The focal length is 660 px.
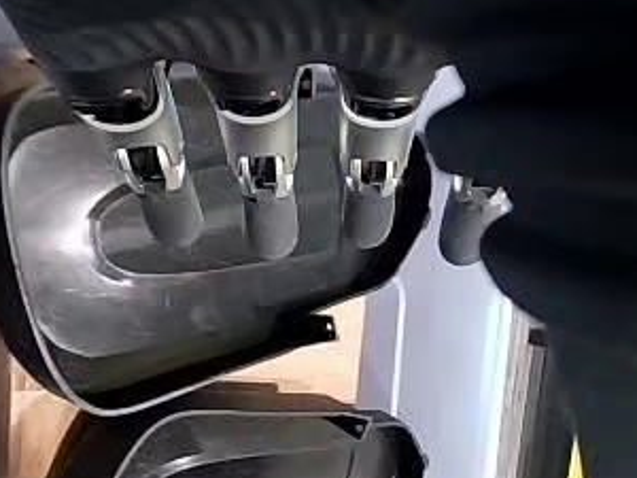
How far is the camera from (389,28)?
0.08 metres

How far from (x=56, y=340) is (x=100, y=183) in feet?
0.22

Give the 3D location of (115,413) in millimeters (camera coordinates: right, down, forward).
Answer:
(-79, 67, 249)

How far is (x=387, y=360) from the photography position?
0.47m

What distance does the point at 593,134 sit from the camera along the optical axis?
54mm

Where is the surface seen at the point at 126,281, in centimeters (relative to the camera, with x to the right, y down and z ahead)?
(-8.4, 1.9, 29.0)

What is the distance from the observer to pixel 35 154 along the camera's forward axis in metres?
0.26

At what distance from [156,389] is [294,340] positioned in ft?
0.28

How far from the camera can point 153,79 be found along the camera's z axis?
0.13 meters

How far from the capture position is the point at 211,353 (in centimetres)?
31.8

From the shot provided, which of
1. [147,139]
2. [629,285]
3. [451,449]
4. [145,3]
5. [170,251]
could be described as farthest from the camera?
[451,449]

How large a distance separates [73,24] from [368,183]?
0.301 ft

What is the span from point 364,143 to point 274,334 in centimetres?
20.6

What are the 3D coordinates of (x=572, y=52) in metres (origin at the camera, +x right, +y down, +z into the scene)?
(0.020, -0.014, 0.056)

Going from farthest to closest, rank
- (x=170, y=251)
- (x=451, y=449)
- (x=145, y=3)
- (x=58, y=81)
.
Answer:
(x=451, y=449) → (x=170, y=251) → (x=58, y=81) → (x=145, y=3)

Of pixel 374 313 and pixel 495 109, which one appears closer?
pixel 495 109

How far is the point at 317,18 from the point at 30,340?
0.624 feet

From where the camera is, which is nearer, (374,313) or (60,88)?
(60,88)

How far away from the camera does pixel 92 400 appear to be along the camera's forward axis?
25.2 cm

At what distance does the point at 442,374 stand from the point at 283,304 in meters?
0.15

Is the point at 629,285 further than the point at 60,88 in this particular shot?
No

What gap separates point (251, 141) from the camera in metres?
0.15

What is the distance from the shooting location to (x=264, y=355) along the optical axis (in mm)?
319
